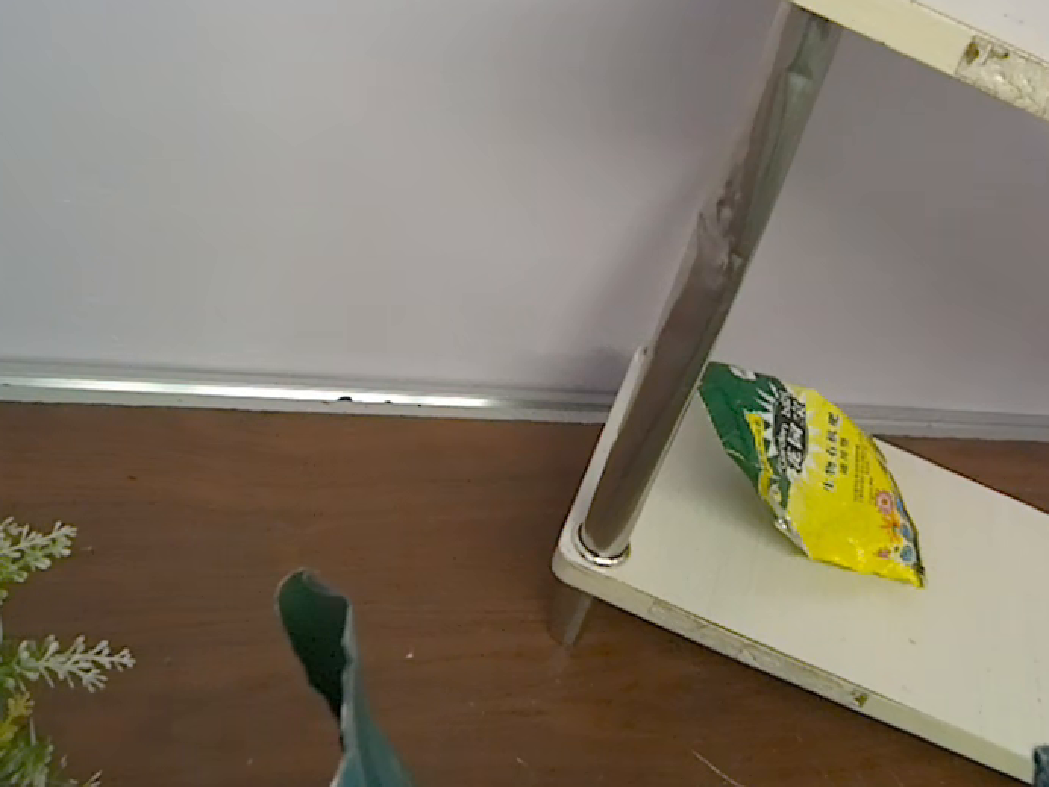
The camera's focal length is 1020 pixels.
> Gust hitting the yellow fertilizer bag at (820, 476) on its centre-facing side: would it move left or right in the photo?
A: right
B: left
A
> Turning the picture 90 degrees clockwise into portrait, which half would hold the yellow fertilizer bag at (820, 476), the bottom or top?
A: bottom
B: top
A
